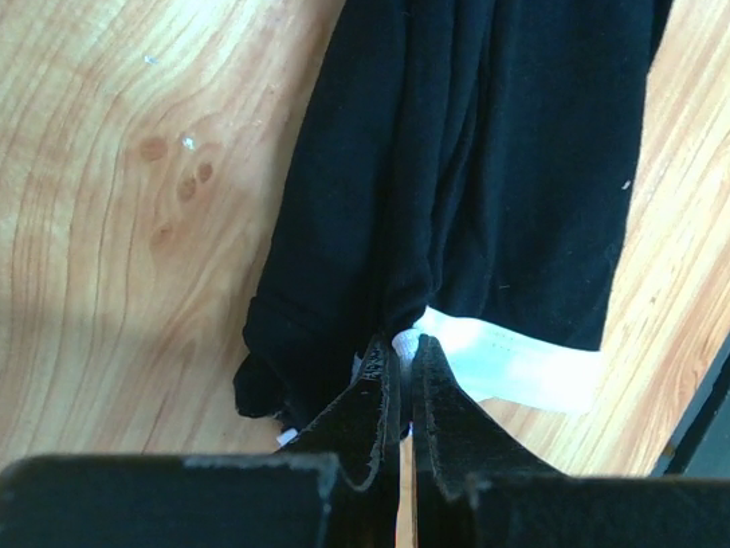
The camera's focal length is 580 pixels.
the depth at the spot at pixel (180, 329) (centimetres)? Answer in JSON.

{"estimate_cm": 13.8}

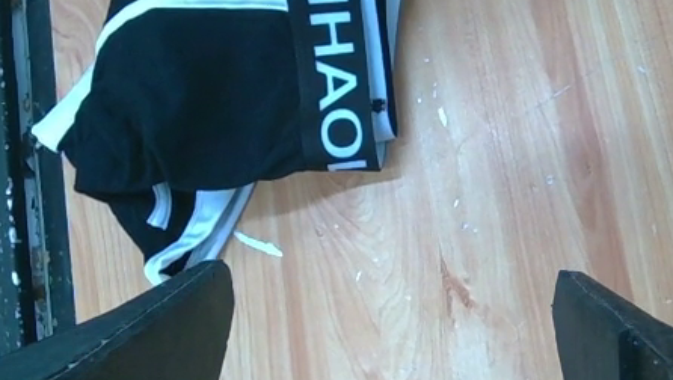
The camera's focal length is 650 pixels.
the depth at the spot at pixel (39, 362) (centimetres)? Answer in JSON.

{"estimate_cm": 9.4}

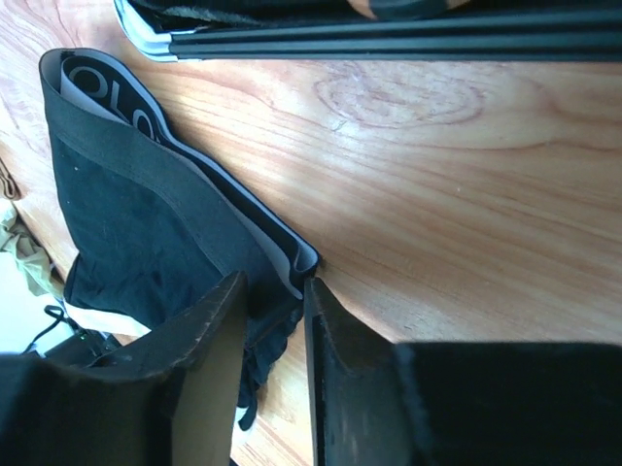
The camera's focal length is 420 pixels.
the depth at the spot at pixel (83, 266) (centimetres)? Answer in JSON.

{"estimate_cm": 28.8}

